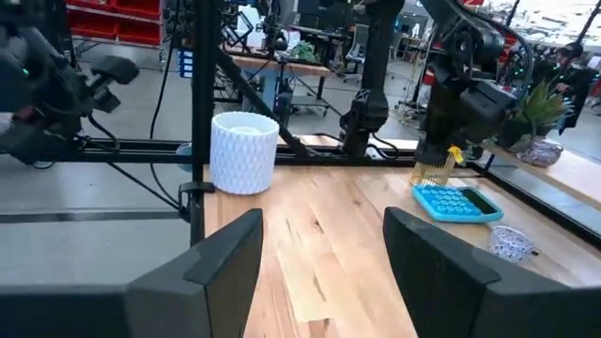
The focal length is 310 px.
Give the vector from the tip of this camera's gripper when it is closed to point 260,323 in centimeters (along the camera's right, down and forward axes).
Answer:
(-5.4, 15.1, 22.3)

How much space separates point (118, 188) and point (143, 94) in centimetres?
174.1

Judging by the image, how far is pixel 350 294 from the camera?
0.389 meters

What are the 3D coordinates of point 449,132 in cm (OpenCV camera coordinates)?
(27.1, -6.5, 55.1)

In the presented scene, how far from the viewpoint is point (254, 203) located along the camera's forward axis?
53.6 centimetres

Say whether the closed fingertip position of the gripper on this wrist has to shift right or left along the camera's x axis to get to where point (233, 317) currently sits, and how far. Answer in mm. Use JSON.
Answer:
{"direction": "left", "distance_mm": 26}

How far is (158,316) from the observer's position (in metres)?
0.038

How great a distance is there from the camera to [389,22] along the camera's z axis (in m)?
0.628

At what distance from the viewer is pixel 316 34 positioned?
131.68 inches

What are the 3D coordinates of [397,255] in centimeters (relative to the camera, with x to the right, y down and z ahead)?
(3.0, 2.7, 9.4)

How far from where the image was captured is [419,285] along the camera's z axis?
82 mm

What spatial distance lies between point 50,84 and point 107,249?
1138 millimetres

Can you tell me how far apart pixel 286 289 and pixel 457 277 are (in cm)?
34.3

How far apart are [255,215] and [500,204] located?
777 mm

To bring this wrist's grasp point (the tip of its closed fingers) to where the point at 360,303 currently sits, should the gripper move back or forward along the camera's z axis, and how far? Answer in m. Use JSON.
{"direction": "forward", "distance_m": 0.268}

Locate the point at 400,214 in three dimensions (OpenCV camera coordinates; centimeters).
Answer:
(3.2, 1.4, 9.6)

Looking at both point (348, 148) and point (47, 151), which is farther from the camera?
point (348, 148)

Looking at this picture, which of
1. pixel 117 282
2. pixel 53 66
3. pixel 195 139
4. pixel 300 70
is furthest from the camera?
pixel 300 70

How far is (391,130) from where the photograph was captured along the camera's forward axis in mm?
3716

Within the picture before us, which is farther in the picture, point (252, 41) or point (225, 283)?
point (252, 41)

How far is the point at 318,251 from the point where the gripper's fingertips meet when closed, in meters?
0.359

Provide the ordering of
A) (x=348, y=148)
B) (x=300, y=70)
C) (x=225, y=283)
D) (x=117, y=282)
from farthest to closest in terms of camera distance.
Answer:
(x=300, y=70)
(x=117, y=282)
(x=348, y=148)
(x=225, y=283)

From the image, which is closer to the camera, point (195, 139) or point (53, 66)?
point (53, 66)

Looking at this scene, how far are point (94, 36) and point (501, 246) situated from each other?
177.87 inches

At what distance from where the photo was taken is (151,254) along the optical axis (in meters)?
1.400

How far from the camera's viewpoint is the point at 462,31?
0.471m

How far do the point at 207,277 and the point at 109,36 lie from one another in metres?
4.551
